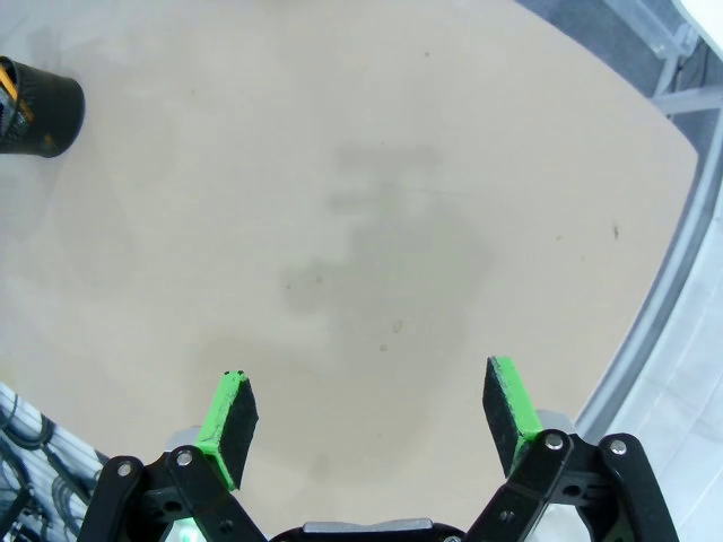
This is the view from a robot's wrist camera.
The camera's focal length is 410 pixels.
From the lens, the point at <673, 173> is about 32.8 cm away.
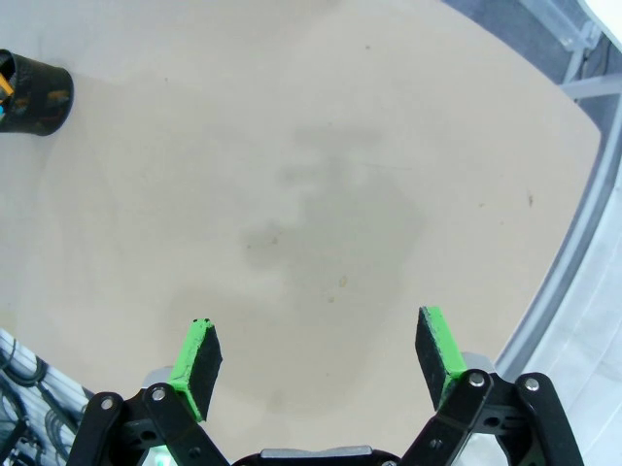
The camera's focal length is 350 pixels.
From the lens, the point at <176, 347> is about 35.6 cm away.
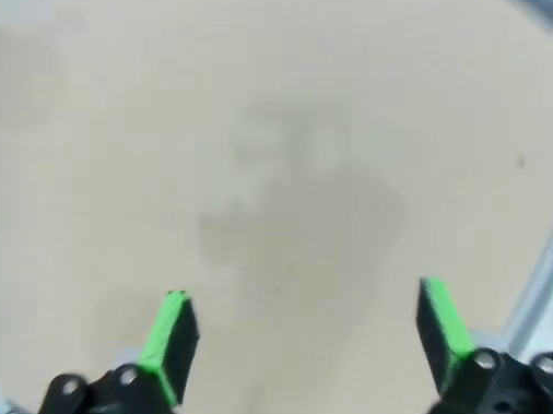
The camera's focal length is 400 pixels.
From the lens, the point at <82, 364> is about 32.7 cm away.
